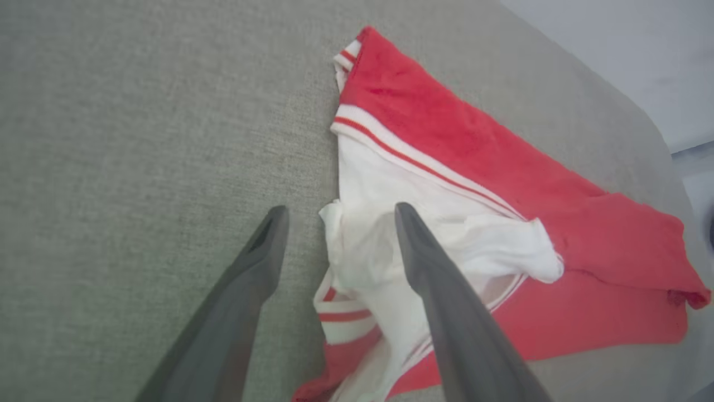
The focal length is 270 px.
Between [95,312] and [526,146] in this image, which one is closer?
[95,312]

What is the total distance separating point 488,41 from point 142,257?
32.9 centimetres

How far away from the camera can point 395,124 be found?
6.89 inches

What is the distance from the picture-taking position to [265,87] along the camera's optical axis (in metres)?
0.154

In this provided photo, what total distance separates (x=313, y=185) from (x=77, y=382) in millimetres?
123

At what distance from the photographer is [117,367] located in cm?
10.1

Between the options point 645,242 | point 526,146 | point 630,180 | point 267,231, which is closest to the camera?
point 267,231

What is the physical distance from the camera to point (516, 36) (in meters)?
0.306

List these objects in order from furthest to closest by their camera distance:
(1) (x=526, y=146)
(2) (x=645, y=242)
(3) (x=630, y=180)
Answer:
(3) (x=630, y=180) → (2) (x=645, y=242) → (1) (x=526, y=146)

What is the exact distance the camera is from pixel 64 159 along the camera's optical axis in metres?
0.108

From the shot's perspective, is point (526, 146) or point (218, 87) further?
point (526, 146)

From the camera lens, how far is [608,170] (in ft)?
0.964

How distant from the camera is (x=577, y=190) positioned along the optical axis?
9.79 inches

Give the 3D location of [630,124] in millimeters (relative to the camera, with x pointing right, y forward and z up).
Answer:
(394, 376, 97)

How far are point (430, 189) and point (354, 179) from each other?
0.052m

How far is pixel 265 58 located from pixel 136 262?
0.405ft

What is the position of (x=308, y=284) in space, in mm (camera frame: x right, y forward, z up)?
(-24, 136, -46)

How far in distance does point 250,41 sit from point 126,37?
60 millimetres

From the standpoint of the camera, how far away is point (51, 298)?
97 millimetres

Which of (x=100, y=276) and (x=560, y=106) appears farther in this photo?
(x=560, y=106)

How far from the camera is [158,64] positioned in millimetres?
134

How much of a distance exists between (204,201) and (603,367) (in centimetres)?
33.4

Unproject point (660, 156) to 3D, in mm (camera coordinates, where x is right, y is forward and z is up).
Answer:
(465, 395, 55)
